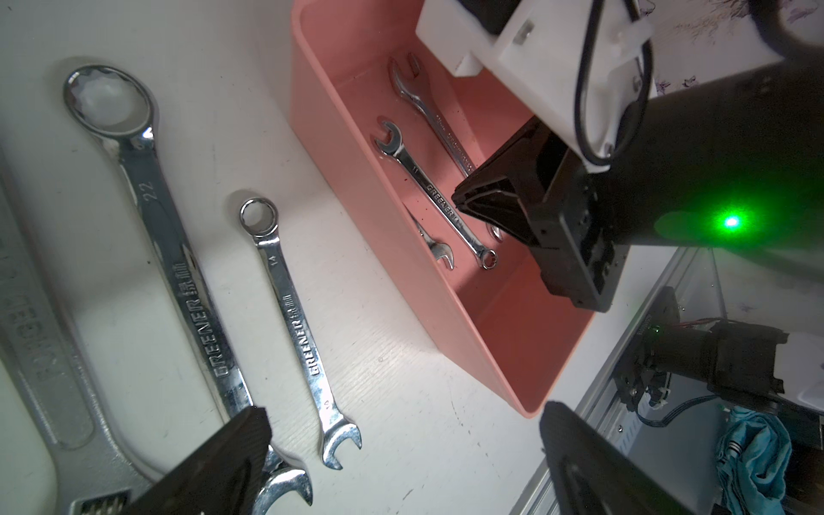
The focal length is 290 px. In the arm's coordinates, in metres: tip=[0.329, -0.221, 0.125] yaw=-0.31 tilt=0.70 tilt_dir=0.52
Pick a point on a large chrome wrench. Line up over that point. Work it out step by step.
Large chrome wrench: at (130, 145)
Spot straight below the gripper: (324, 338)
Offset right in the image ≈ -0.097 m
Offset up in the image ≈ 0.102 m
Image right, in the arm's axes = (cos(yaw), sin(yaw)) = (cos(-0.31), sin(-0.31)) = (0.952, -0.305)
Image up, in the arm's axes = (-sin(yaw), cos(yaw)) = (0.305, 0.952)
Move = offset right × image right + offset up × image up = -0.097 × (0.952, -0.305) + 0.102 × (0.305, 0.952) = (-0.061, 0.127) m
Target = tip + move = (0.329, -0.221) + (-0.061, 0.127) = (0.268, -0.094) m
Distance to move = √((-0.061)² + 0.127²) = 0.141 m
Lined up before moving (within 0.02 m)? 0.141 ≥ 0.02, so no
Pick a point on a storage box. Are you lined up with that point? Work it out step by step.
Storage box: at (499, 317)
Spot straight below the gripper: (324, 338)
Offset right in the image ≈ 0.147 m
Offset up in the image ≈ 0.002 m
Image right, in the arm's axes = (cos(yaw), sin(yaw)) = (cos(-0.31), sin(-0.31)) = (0.952, -0.305)
Image up, in the arm's axes = (-sin(yaw), cos(yaw)) = (0.305, 0.952)
Move = offset right × image right + offset up × image up = 0.147 × (0.952, -0.305) + 0.002 × (0.305, 0.952) = (0.141, -0.043) m
Target = tip + move = (0.329, -0.221) + (0.141, -0.043) = (0.470, -0.264) m
Distance to move = √(0.141² + (-0.043)²) = 0.147 m
Lined up (within 0.02 m)? 0.147 ≥ 0.02, so no
